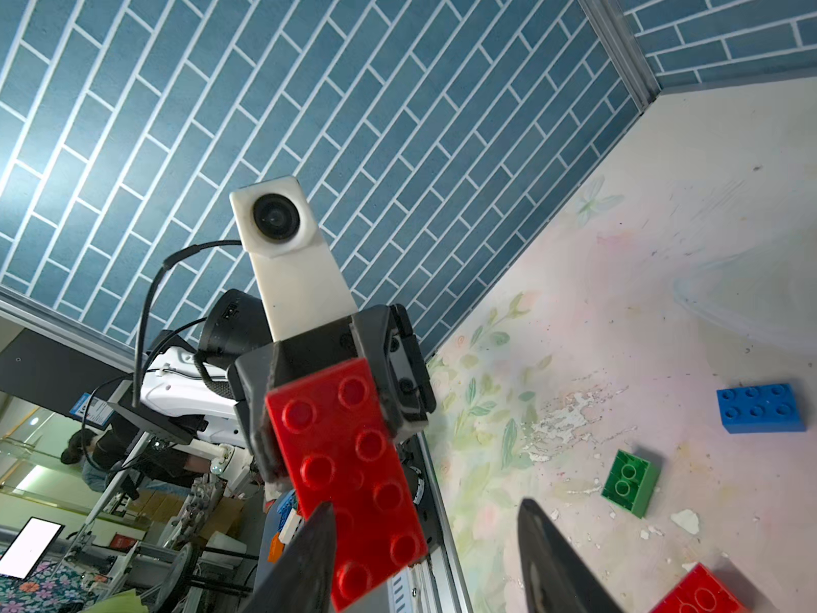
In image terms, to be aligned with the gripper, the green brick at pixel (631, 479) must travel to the left.
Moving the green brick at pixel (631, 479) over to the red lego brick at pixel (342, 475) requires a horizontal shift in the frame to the left.
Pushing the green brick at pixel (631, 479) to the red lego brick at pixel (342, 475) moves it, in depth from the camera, closer
